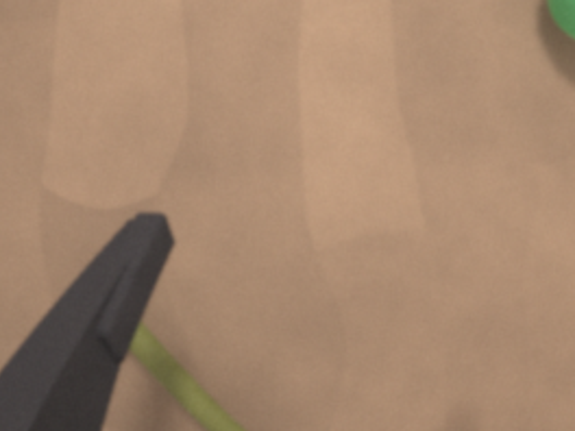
Determine whether the pen @ 208,410 is positioned at a distance of less than 5 inches from the camera. Reply YES or NO.
Answer:
NO
Determine whether point 173,371 is positioned at a distance of less than 3 inches from the camera. Reply YES or NO.
Answer:
NO
Determine whether point 506,281 is positioned at a distance of less than 5 inches from the camera. Reply YES or NO.
Answer:
NO
Determine whether point 366,203 is positioned at a distance of less than 10 inches from the camera. Reply YES or NO.
Answer:
YES
Determine whether point 190,146 is positioned at a distance of less than 4.2 inches from the camera. Reply YES or NO.
Answer:
NO
